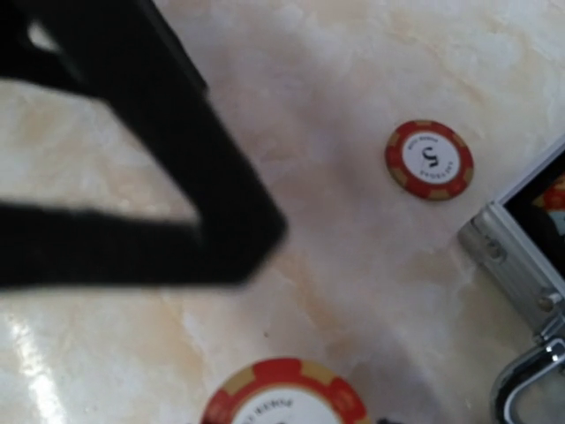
How far from the camera would you say the spot at pixel x=174, y=207 is?
=> Somewhere near 18.0 centimeters.
Does the gap between the lens and the spot at pixel x=19, y=346 exceed 8.2 centimeters? (Y/N)
=> Y.
What's the distance to the spot at pixel x=389, y=224 from the camera position?
=> Approximately 18.0 centimeters.
Can you see whether the spot at pixel x=177, y=311 or the spot at pixel x=217, y=158 is farther from the camera?
=> The spot at pixel x=177, y=311, I'd say.
Estimate the distance from the camera to the spot at pixel x=147, y=200.
=> 18.1 centimeters from the camera.
How far away does the spot at pixel x=534, y=152 sit from the point where this was shot?
=> Depth: 19.7 centimeters.
Next, the distance between the spot at pixel x=147, y=200 and the spot at pixel x=174, y=207.
=> My estimate is 1.2 centimeters.
